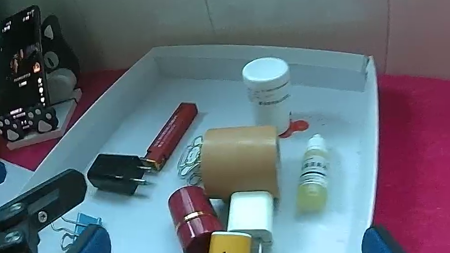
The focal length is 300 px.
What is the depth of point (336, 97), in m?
0.282
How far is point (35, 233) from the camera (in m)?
0.103
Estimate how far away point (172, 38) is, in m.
0.353
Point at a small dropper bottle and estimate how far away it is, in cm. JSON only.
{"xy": [314, 175], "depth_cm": 19.6}
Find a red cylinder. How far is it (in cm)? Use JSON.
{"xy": [192, 216], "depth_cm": 18.1}
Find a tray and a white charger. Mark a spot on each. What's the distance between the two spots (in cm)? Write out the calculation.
Tray: pixel (371, 150), depth ~ 18.6 cm
White charger: pixel (251, 214), depth ~ 17.5 cm
Difference in the image plane ~ 8.9 cm
Depth difference = 18.6 - 17.5 = 1.1 cm
Straight-line distance = sqrt(difference in the image plane**2 + depth difference**2) = sqrt(8.9**2 + 1.1**2) = 9.0 cm
